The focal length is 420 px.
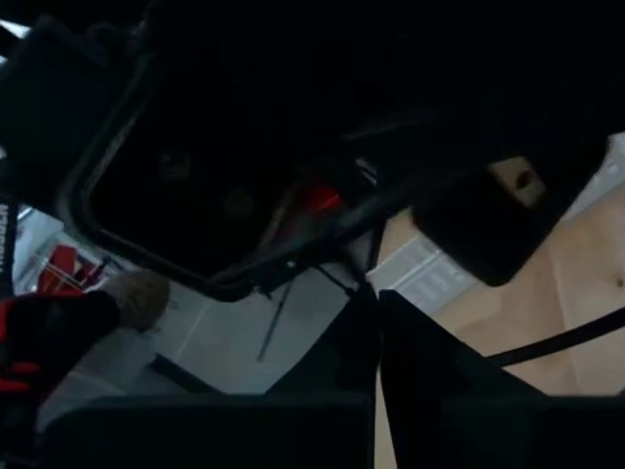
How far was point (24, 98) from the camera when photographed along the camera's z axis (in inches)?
3.61

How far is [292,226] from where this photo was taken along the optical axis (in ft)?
0.368

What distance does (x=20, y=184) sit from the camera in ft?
0.302

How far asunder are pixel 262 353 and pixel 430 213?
1.959 metres

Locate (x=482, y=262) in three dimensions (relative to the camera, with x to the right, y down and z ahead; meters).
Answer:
(0.053, 0.009, 0.129)

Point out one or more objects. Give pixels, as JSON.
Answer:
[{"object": "thin black strand", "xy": [623, 313]}]

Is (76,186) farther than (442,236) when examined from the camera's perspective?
No

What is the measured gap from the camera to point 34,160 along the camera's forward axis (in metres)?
0.092

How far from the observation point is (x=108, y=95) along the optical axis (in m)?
0.095

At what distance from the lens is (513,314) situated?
0.301 meters

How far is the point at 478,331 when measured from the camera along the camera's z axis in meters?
0.317

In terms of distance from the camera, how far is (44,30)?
3.64 inches

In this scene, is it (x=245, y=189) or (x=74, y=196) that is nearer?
(x=74, y=196)

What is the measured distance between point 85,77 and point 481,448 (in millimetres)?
102

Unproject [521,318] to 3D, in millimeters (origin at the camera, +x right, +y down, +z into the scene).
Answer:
(150, 60, 294)

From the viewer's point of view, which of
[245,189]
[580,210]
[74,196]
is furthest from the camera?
[580,210]

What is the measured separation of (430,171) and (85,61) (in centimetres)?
7.8
